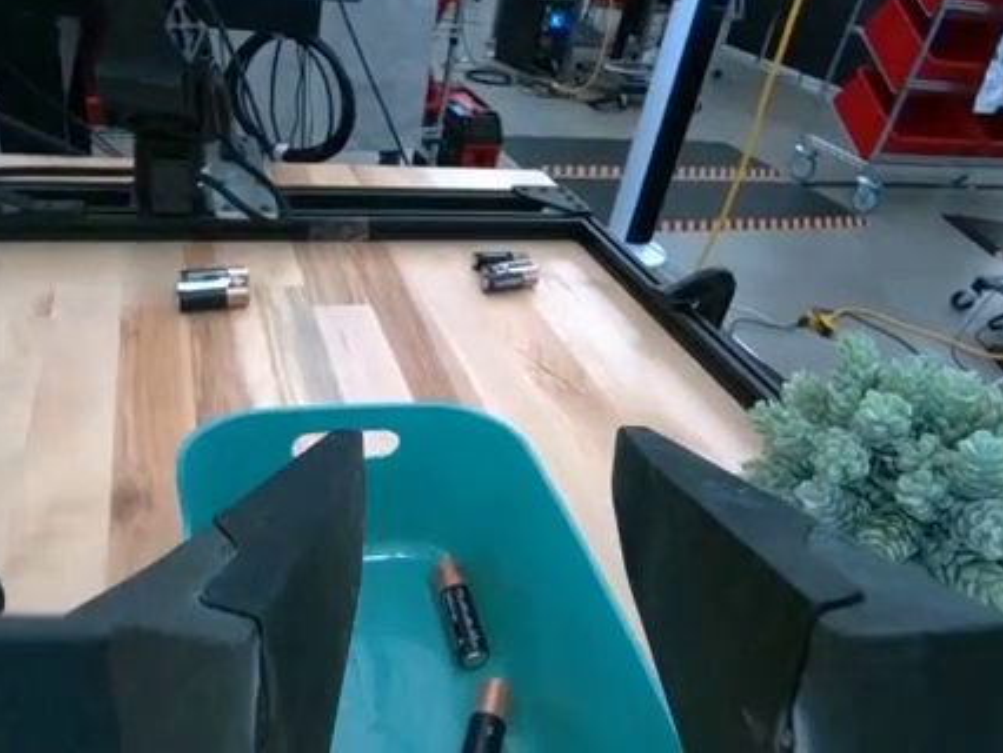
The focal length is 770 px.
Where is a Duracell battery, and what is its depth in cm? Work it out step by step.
Pixel: (460, 612)
Edge pixels: (444, 558), (475, 667)
Size in pixels = √((475 - 444)² + (667 - 558)²) = 113 px
True size ≈ 5.0 cm
Depth = focal length · true size / size in pixels = 770 · 5.0 / 113 = 34.1 cm
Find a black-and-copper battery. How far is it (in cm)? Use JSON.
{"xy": [512, 274], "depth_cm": 61.1}
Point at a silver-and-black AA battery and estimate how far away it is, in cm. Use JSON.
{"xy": [203, 295], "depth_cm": 52.6}
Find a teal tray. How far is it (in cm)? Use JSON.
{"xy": [465, 502], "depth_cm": 34.9}
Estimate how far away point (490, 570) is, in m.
0.338
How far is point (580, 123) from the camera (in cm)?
397.6
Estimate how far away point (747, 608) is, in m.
0.068
